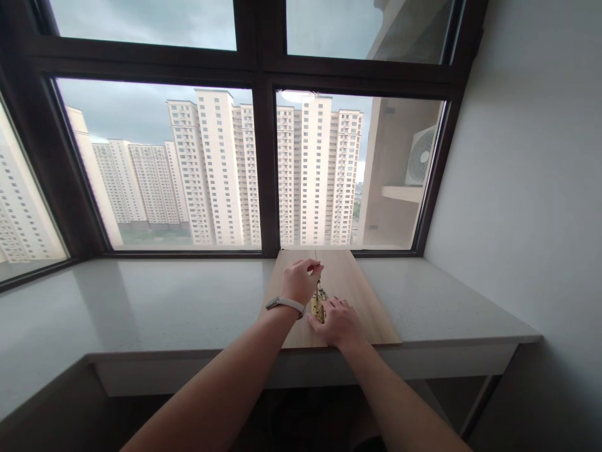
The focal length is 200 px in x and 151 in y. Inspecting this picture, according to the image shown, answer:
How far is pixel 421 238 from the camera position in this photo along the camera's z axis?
91.0cm

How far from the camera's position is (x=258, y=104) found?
0.713 metres

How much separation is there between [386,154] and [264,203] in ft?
4.213

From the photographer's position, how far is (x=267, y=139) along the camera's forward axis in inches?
29.59

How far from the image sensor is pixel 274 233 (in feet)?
2.934

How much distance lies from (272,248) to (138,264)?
71.6 cm

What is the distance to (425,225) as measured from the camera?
2.908 ft

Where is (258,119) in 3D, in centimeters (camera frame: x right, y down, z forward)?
(-15.2, -51.7, 72.9)

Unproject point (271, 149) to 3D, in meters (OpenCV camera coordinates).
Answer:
(-0.110, -0.390, 0.763)

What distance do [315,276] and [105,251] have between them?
1112 millimetres

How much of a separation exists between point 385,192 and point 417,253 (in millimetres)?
975

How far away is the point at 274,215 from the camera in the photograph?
0.873 meters

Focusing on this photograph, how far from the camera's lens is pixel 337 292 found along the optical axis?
60.8 cm

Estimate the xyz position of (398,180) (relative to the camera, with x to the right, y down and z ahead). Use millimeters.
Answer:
(855, -529, 1625)

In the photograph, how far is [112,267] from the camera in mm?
1085

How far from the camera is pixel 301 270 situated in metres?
0.425
